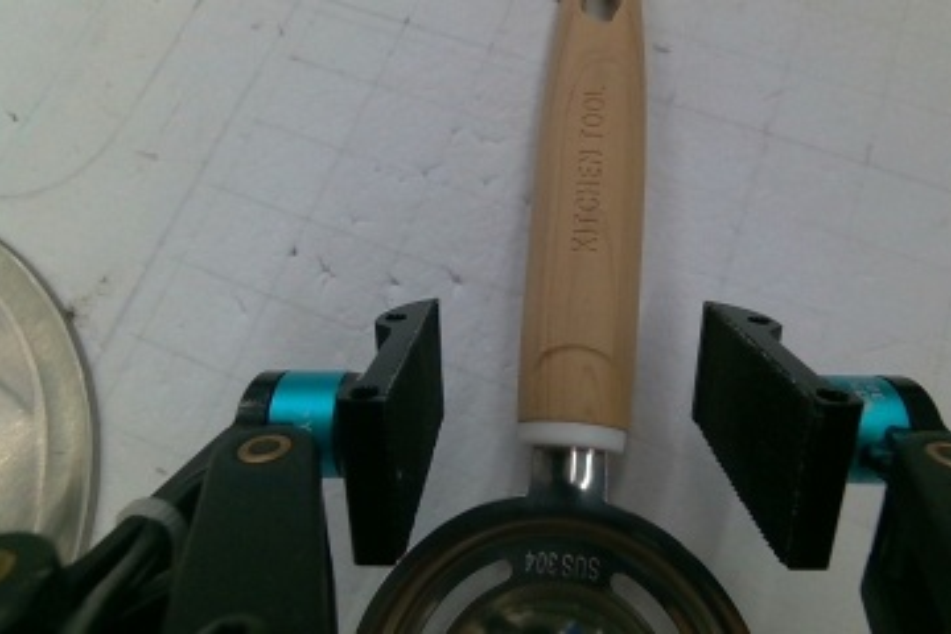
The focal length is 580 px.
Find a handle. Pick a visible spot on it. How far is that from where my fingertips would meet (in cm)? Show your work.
Where the fingertips would meet: pixel (564, 354), depth ≈ 11.4 cm
Handle: pixel (585, 249), depth ≈ 11.2 cm
Forward = object depth - fingertip depth = 11.2 - 11.4 = -0.2 cm
Right of the fingertips ≈ 0.4 cm
Down from the fingertips ≈ -2.1 cm
Straight-line distance = √(forward² + right² + down²) = √((-0.2)² + 0.4² + (-2.1)²) = 2.1 cm
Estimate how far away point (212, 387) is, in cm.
12.5
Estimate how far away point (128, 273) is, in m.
0.133
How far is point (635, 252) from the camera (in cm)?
11.6
